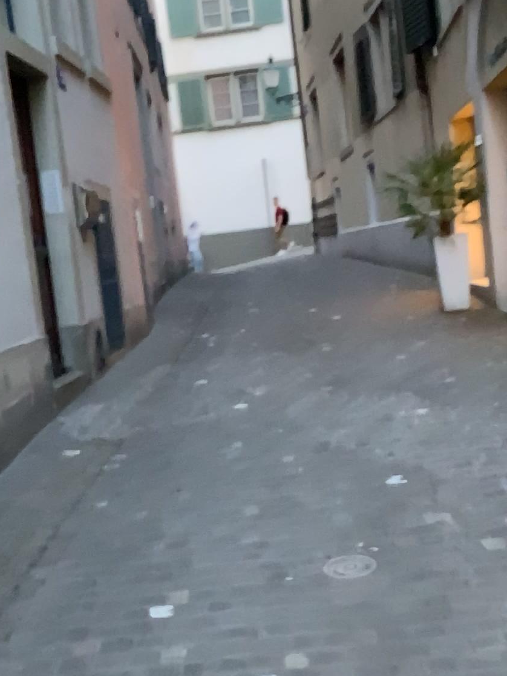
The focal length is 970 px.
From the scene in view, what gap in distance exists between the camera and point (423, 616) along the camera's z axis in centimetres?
299

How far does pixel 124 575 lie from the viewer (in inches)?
141

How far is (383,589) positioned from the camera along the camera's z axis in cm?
321

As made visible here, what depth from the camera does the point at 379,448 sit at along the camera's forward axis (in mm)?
4792

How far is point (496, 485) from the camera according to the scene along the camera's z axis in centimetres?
410

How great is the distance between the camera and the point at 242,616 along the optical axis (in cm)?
313

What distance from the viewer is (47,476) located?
4.89m

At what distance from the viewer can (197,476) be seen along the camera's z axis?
15.4 ft
